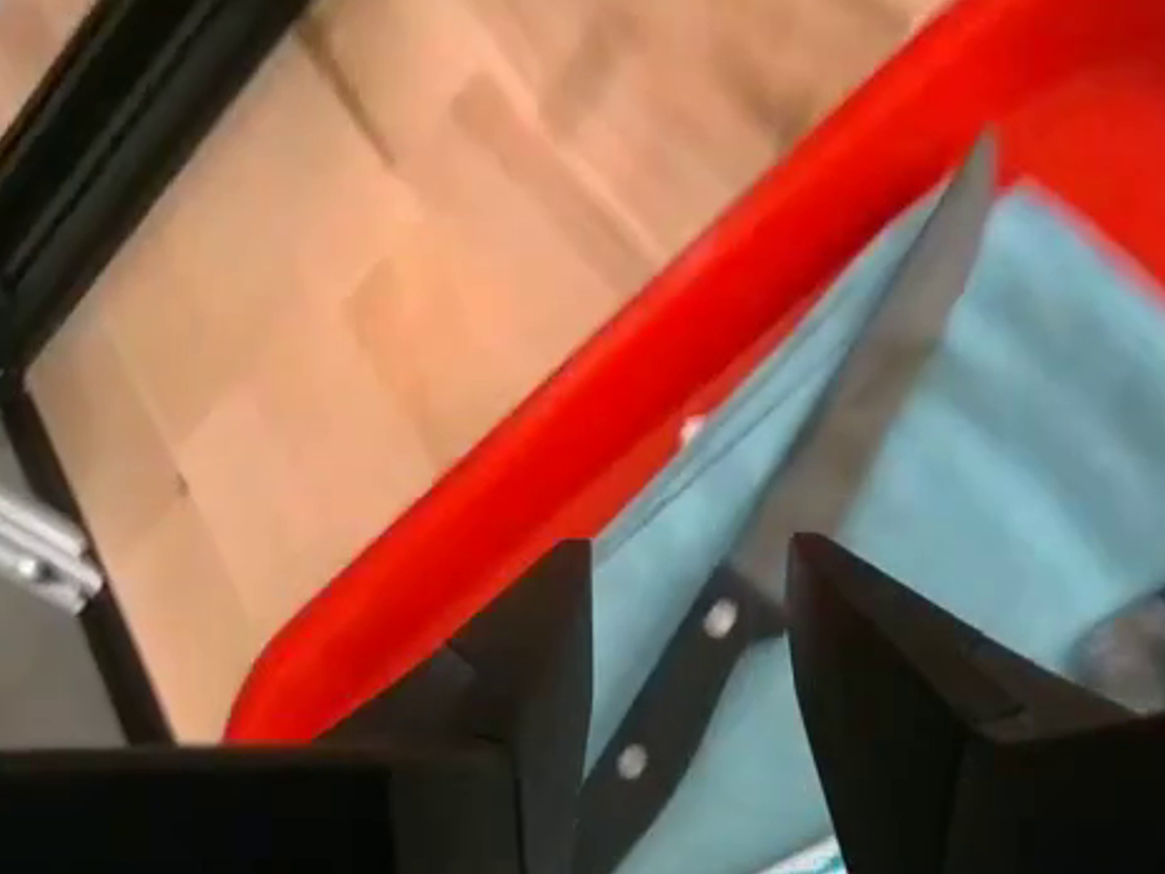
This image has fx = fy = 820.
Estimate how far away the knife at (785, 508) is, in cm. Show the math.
True span ≈ 1.6 cm
Edges: (761, 493), (823, 531)
Span in pixels = √((823 - 761)² + (531 - 493)²) = 73 px
Distance = focal length · true span / span in pixels = 820 · 1.6 / 73 = 18.0 cm
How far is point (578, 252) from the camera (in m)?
0.228
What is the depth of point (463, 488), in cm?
21.2
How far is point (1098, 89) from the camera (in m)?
0.175
